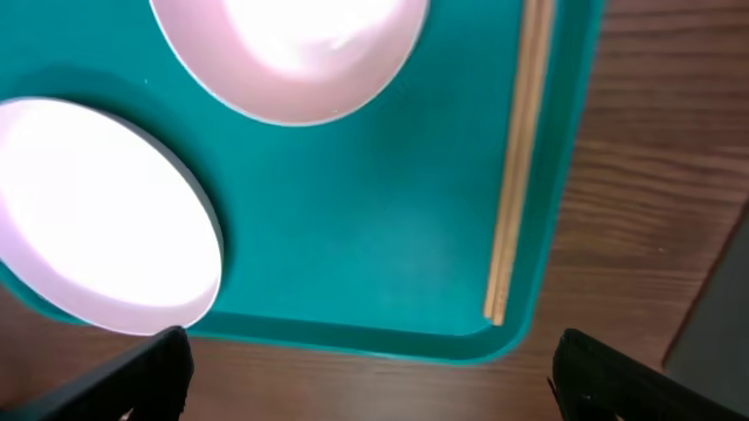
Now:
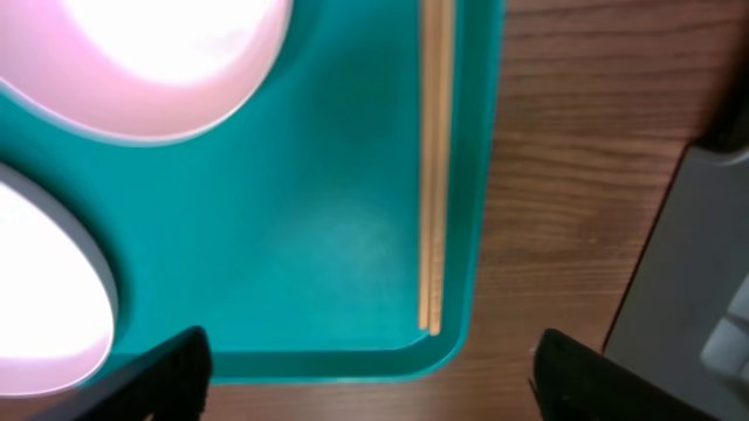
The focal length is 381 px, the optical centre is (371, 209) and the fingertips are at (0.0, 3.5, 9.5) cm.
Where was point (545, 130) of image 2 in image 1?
[625, 141]
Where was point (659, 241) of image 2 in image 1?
[734, 258]
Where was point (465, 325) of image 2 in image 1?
[527, 320]
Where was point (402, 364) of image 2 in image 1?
[462, 349]
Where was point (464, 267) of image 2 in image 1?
[533, 264]
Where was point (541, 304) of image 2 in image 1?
[602, 307]
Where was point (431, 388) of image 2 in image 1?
[488, 379]
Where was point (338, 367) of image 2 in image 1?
[403, 346]
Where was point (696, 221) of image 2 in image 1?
out of view
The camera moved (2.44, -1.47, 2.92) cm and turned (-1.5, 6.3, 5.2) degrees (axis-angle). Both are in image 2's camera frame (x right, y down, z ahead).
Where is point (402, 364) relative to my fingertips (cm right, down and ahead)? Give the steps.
Same point in image 1: (462, 349)
Lens distortion: small
Corrected for the turn = (462, 349) rotated by (1.5, -6.3, -5.2) degrees = (430, 328)
Disparity in y = 328 - 364 = -36 px
Pixels from centre = 328 - 209 = 119 px
Depth = (focal length * move down - pixels from centre * move ahead) / disparity = (381 * (-1.47) - 119 * 2.92) / (-36) = (-560.07 - 347.48) / (-36) = -907.55 / (-36) = 25.2 cm
Right of the camera = (x - centre x) * depth / focal length = (402 - 371) * 25.2 / 381 = 2.1 cm
Down from the camera = (y - centre y) * depth / focal length = (364 - 209) * 25.2 / 381 = 10.3 cm
Offset = (right, down, depth) - fingertips = (2.1, 10.3, 25.2) - (0.0, 3.5, 9.5) = (2.1, 6.8, 15.7) cm
Between the fingers? no
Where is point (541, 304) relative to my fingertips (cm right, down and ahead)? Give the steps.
Same point in image 1: (602, 307)
Lens distortion: small
Corrected for the turn = (602, 307) rotated by (1.5, -6.3, -5.2) degrees = (554, 273)
Disparity in y = 273 - 304 = -31 px
Pixels from centre = 273 - 209 = 64 px
Depth = (focal length * move down - pixels from centre * move ahead) / disparity = (381 * (-1.47) - 64 * 2.92) / (-31) = (-560.07 - 186.88) / (-31) = -746.95 / (-31) = 24.1 cm
Right of the camera ≈ 10.9 cm
Down from the camera ≈ 6.1 cm
Offset = (right, down, depth) - fingertips = (10.9, 6.1, 24.1) - (0.0, 3.5, 9.5) = (10.9, 2.6, 14.6) cm
Between the fingers? no
